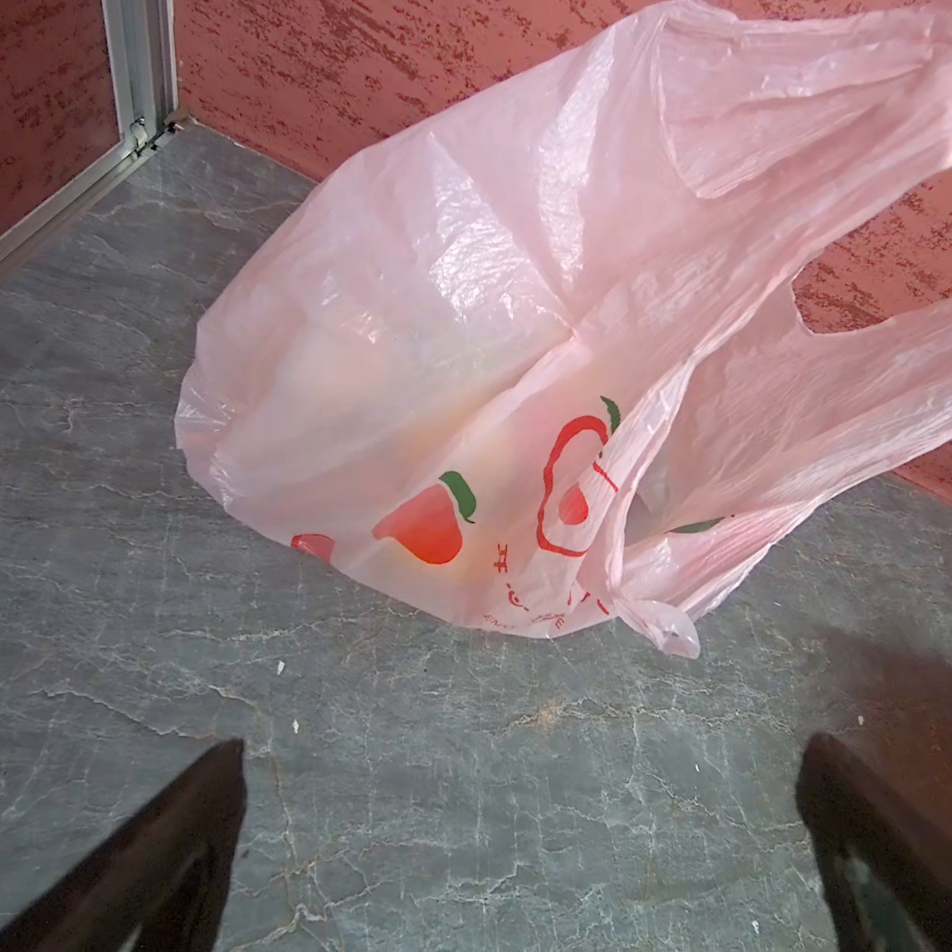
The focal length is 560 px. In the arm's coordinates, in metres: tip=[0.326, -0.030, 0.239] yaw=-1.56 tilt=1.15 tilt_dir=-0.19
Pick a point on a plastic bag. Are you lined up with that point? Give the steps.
Plastic bag: pixel (515, 393)
Spot straight below the gripper: (320, 855)
Gap right in the picture ≈ 0.027 m
Gap up in the picture ≈ 0.141 m
Picture right, in the arm's axes = (cos(yaw), sin(yaw)) = (cos(-1.56), sin(-1.56)) = (0.011, -1.000)
Picture up, in the arm's axes = (-sin(yaw), cos(yaw)) = (1.000, 0.011)
Move = gap right × picture right + gap up × picture up = 0.027 × (0.011, -1.000) + 0.141 × (1.000, 0.011) = (0.141, -0.025) m
Target = tip + move = (0.326, -0.030) + (0.141, -0.025) = (0.467, -0.055) m
Distance to move = √(0.141² + (-0.025)²) = 0.143 m
Lined up (within 0.02 m)? 0.143 ≥ 0.02, so no
